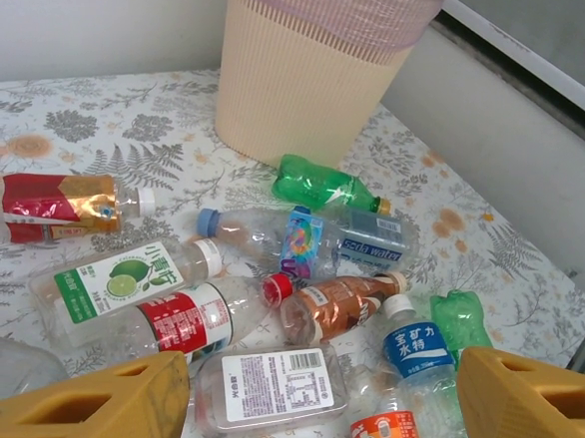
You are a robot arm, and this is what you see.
In the picture, is the bin @ (x=310, y=73) further left or further right than the blue-label bottle @ (x=414, y=351)? left
Which vertical image direction gets the gripper lined up with the white label @ (x=275, y=387)? down
To get the brown crushed bottle @ (x=339, y=304) to the white label @ (x=275, y=387), which way does it have to go in the frame: down or up? down
Horizontally in the photo, is the path from the green bottle @ (x=319, y=186) to the blue-label bottle @ (x=414, y=351) to the right or to the left? right
If the robot picked up the white label @ (x=275, y=387) and carried it to the green bottle @ (x=319, y=186), would that object end up farther from the camera or closer to it than where it started? farther
Which sideways move, left or right, gets the gripper away from the brown crushed bottle @ (x=339, y=304)? left
To place the green bottle @ (x=319, y=186) at the blue-label bottle @ (x=414, y=351), would a person move it down or up in the picture? down
